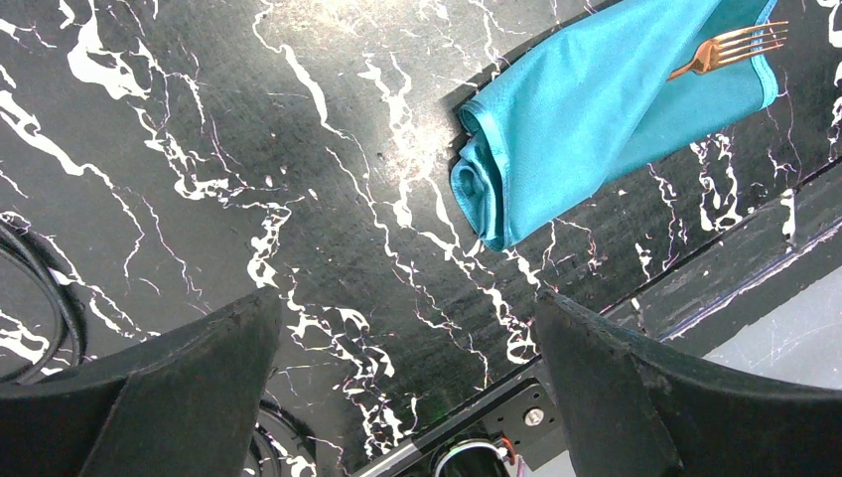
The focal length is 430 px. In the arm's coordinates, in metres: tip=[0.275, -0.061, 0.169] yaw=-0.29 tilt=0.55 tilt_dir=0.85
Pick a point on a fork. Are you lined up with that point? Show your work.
Fork: at (732, 47)
Spot straight below the gripper: (351, 185)
Gap right in the image ≈ 0.276 m
Gap up in the image ≈ 0.091 m
Image right, in the arm's axes = (cos(yaw), sin(yaw)) = (cos(-0.29), sin(-0.29)) = (0.958, -0.286)
Image up, in the arm's axes = (-sin(yaw), cos(yaw)) = (0.286, 0.958)
Move = gap right × image right + gap up × image up = 0.276 × (0.958, -0.286) + 0.091 × (0.286, 0.958) = (0.290, 0.008) m
Target = tip + move = (0.275, -0.061) + (0.290, 0.008) = (0.565, -0.053) m
Length of the move = √(0.290² + 0.008²) = 0.290 m
Lined up (within 0.02 m)? 0.290 ≥ 0.02, so no
